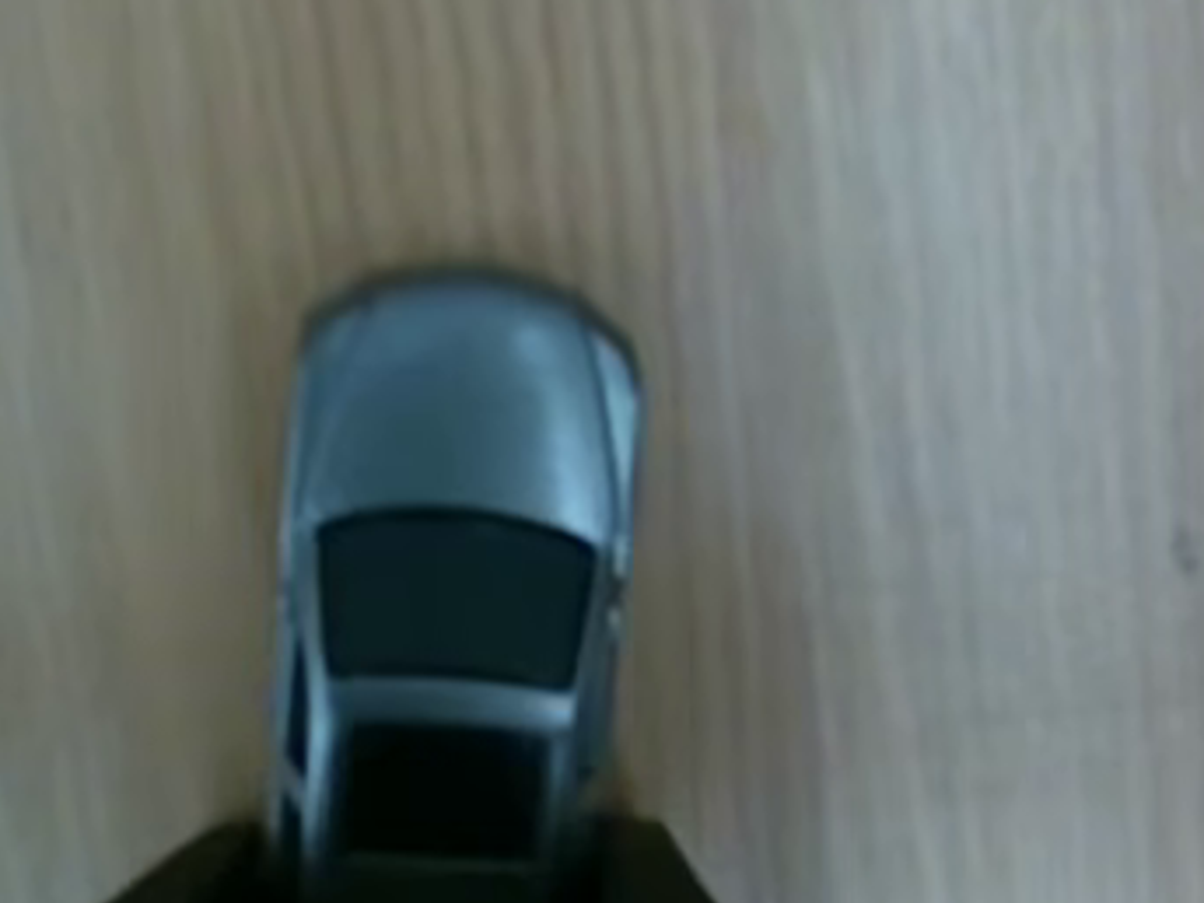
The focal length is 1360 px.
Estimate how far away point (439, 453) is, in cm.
9.6
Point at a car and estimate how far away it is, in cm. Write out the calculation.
Pixel: (463, 407)
Edges: (278, 680), (609, 701)
Apparent size = sqrt((609 - 278)^2 + (701 - 680)^2) = 332 px
Physical size ≈ 2.4 cm
Distance = focal length * physical size / apparent size = 1360 * 2.4 / 332 = 9.8 cm
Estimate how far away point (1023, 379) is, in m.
0.110
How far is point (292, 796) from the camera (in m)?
0.102
